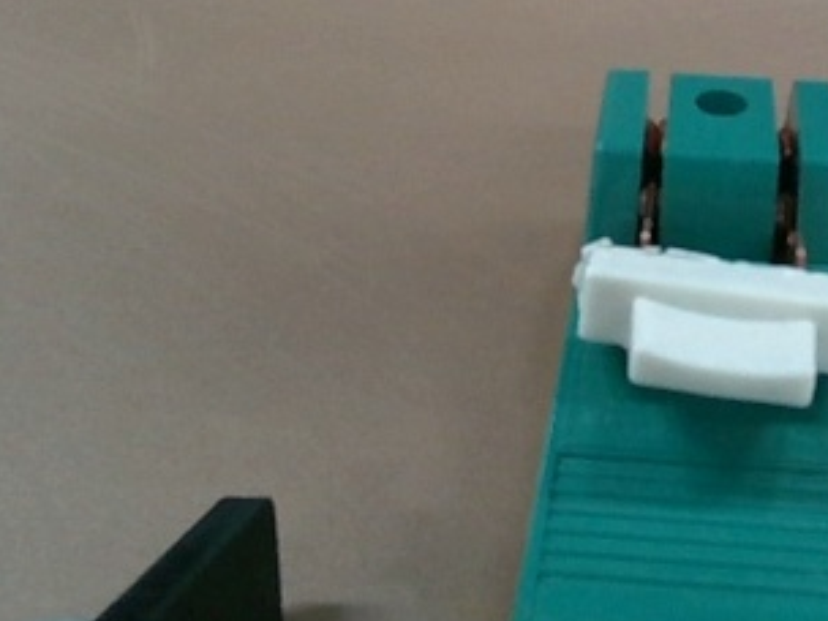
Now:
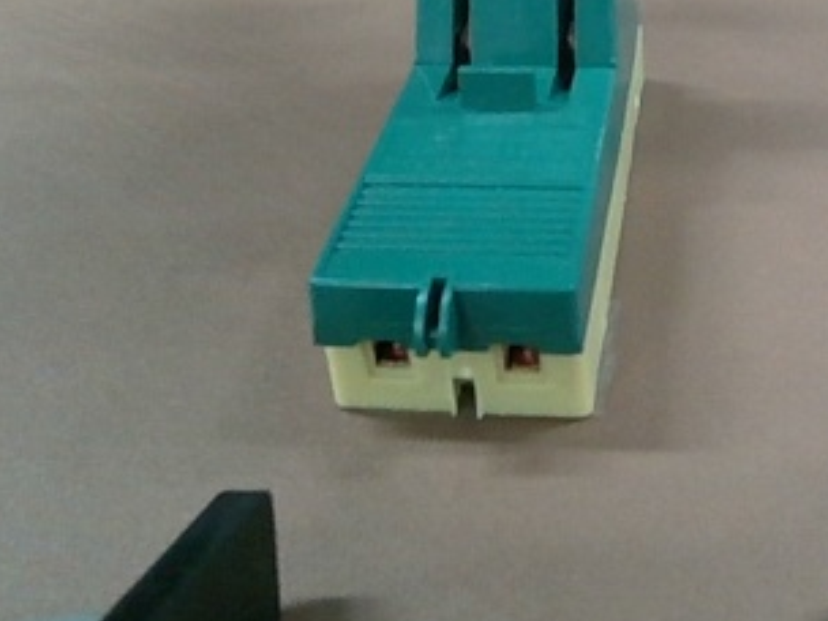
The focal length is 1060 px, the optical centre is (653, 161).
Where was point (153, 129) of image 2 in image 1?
[215, 285]
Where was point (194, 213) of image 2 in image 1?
[281, 423]
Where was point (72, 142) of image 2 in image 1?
[113, 304]
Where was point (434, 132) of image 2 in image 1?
hidden
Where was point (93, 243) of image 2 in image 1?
[153, 470]
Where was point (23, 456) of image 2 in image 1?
out of view
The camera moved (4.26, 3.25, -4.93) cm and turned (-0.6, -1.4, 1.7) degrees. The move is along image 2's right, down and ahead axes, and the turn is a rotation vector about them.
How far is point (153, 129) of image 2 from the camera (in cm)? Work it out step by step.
In image 1: (215, 285)
Lens distortion: small
With the camera's turn undone = (215, 285) rotated by (0.6, 1.4, -1.7) degrees = (249, 285)
Parallax in y = 285 − 129 = 156 px
Pixels from centre = 285 − 161 = 124 px
Depth = (focal length × move down − pixels from centre × move ahead) / parallax = (1060 × 3.25 − 124 × (-4.93)) / 156 = (3445 − (-611.32)) / 156 = 4056.32 / 156 = 26.0 cm
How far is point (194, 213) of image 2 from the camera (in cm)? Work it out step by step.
In image 1: (281, 423)
Lens distortion: small
With the camera's turn undone = (281, 423) rotated by (0.6, 1.4, -1.7) degrees = (318, 420)
Parallax in y = 420 − 213 = 207 px
Pixels from centre = 420 − 161 = 259 px
Depth = (focal length × move down − pixels from centre × move ahead) / parallax = (1060 × 3.25 − 259 × (-4.93)) / 207 = (3445 − (-1276.87)) / 207 = 4721.87 / 207 = 22.8 cm
